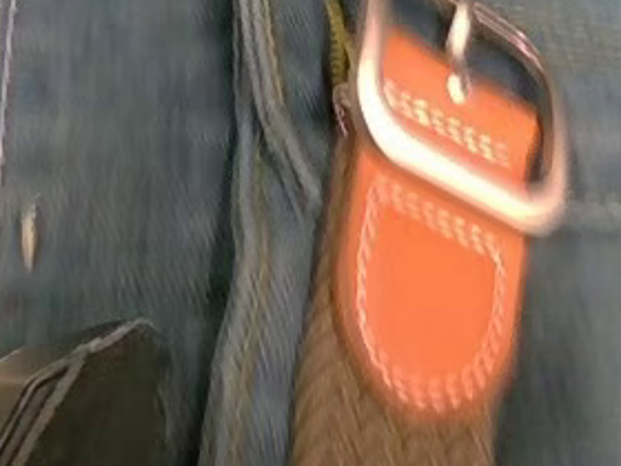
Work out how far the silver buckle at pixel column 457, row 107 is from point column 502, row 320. 33 mm.
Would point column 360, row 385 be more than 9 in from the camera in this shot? No.
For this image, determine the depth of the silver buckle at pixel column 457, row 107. 131 mm.
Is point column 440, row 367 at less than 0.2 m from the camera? Yes.
